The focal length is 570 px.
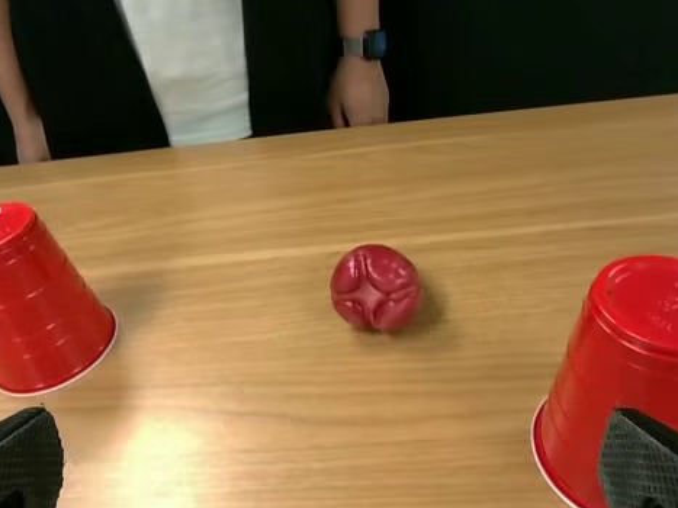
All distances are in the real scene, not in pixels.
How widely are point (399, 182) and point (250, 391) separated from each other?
27.1 cm

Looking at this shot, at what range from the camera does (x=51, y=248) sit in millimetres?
381

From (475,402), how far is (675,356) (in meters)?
0.14

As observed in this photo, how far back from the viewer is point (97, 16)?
2.055 feet

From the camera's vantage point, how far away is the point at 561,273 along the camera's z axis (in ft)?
1.42

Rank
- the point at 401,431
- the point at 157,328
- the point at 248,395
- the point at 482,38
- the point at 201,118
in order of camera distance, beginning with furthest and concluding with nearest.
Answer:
1. the point at 482,38
2. the point at 201,118
3. the point at 157,328
4. the point at 248,395
5. the point at 401,431

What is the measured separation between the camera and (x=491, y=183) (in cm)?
54.0

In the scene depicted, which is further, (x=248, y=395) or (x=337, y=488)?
(x=248, y=395)

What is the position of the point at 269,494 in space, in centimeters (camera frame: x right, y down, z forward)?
(-3.9, 13.6, 32.1)

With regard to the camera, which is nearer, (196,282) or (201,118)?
(196,282)

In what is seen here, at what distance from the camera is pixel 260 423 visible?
0.36 meters

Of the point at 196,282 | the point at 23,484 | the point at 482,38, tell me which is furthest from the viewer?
the point at 482,38

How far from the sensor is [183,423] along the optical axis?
36.6cm

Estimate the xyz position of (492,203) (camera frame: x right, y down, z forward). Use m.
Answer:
(0.139, -0.046, 0.514)

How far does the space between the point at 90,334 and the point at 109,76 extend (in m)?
0.39

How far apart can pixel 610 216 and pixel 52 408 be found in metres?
0.46

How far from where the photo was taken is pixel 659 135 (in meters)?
0.57

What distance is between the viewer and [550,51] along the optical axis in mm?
889

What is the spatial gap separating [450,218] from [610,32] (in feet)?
1.96

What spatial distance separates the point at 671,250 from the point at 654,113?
0.792 ft

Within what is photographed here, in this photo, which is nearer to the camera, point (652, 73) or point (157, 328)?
point (157, 328)

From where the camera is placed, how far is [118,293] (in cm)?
47.7

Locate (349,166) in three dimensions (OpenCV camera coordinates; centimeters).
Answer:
(1.1, -9.4, 60.0)
